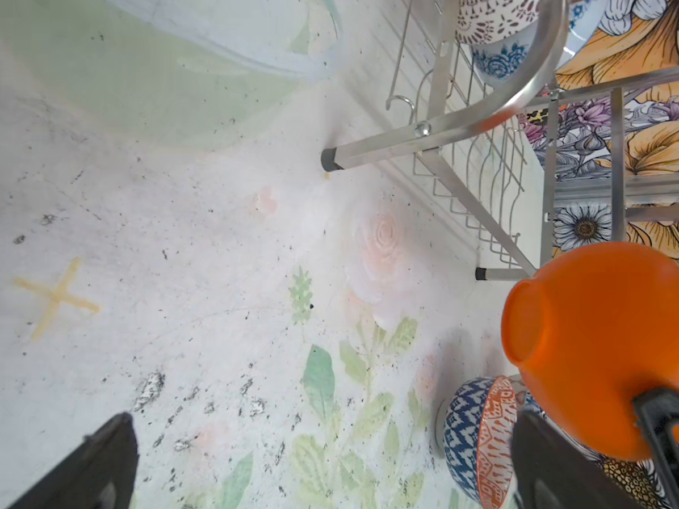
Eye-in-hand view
Q: Teleop check: in the wrist view, should I jog up or down to line up with the dish rack @ column 482, row 121, and how far?
A: Jog 0.040 m up.
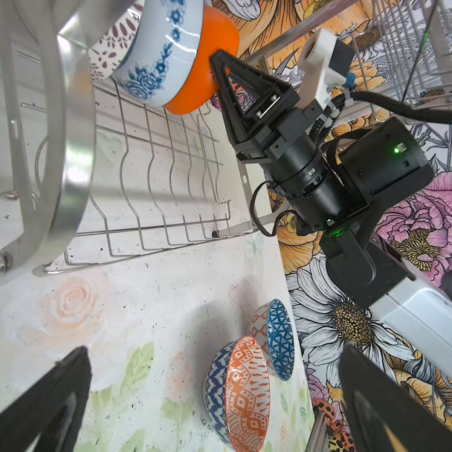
Q: Teleop check: in the wrist view, should I jog up or down to line up with the orange bowl @ column 219, row 36, and how far?
A: Jog 0.123 m up.
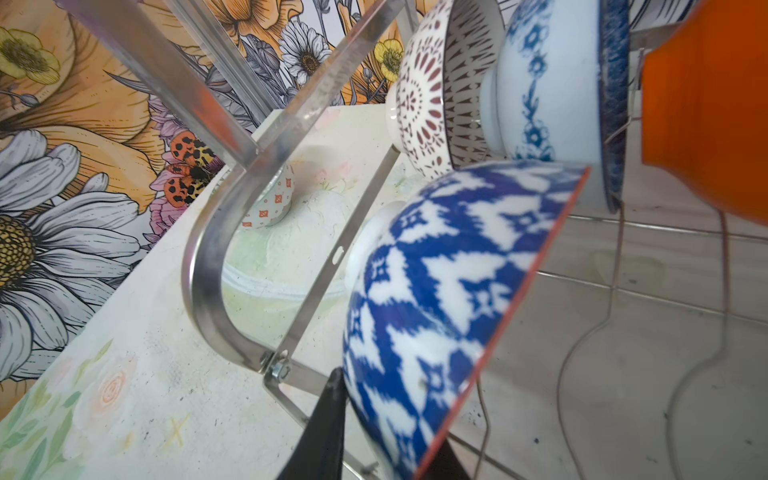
Q: Teleop check: in the wrist view, should I jog up or down to line up with the dish rack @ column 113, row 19, and how far?
A: Jog 0.104 m up.
